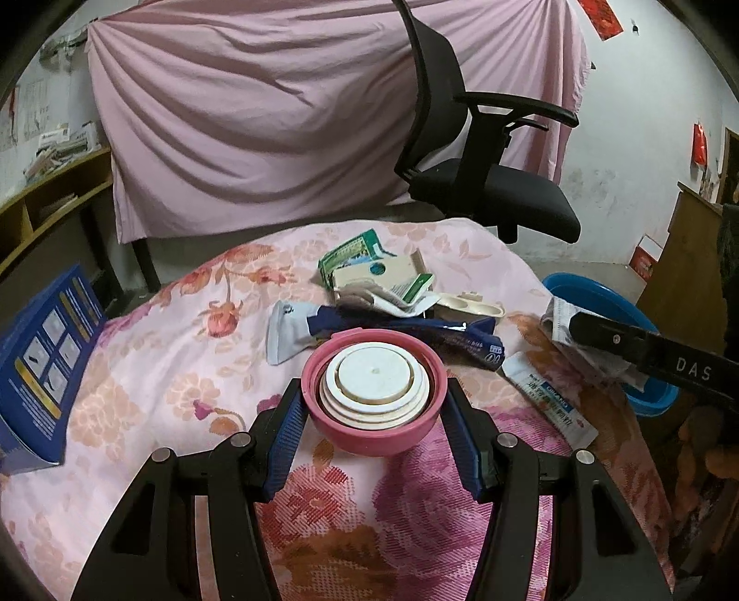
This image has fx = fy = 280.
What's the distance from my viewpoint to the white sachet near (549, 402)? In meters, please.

0.140 m.

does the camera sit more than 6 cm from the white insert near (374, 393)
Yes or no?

Yes.

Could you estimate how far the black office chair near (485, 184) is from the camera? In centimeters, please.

51.2 cm.

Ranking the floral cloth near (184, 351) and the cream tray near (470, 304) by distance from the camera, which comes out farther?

The cream tray.

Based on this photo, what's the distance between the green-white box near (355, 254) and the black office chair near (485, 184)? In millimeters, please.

426 mm.

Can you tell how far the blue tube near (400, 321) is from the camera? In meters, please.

0.158 m.

